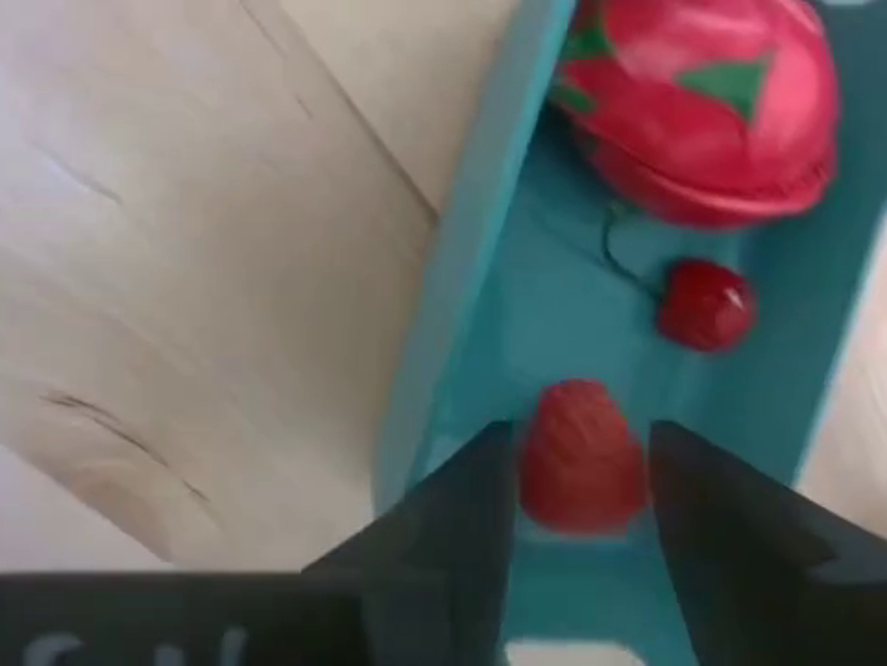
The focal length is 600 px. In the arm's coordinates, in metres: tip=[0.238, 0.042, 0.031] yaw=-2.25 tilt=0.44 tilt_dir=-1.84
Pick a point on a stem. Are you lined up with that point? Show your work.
Stem: pixel (607, 245)
Spot straight below the gripper: (592, 439)
Offset right in the image ≈ 0.025 m
Offset up in the image ≈ 0.033 m
Image right, in the arm's axes = (cos(yaw), sin(yaw)) = (cos(-2.25), sin(-2.25)) = (-0.628, -0.778)
Image up, in the arm's axes = (-sin(yaw), cos(yaw)) = (0.778, -0.628)
Move = offset right · image right + offset up · image up = 0.025 · (-0.628, -0.778) + 0.033 · (0.778, -0.628) = (0.010, -0.040) m
Goal = tip + move = (0.238, 0.042) + (0.010, -0.040) = (0.248, 0.002) m
Distance to move = √(0.010² + (-0.040)²) = 0.041 m
Lined up (within 0.02 m)? 0.041 ≥ 0.02, so no
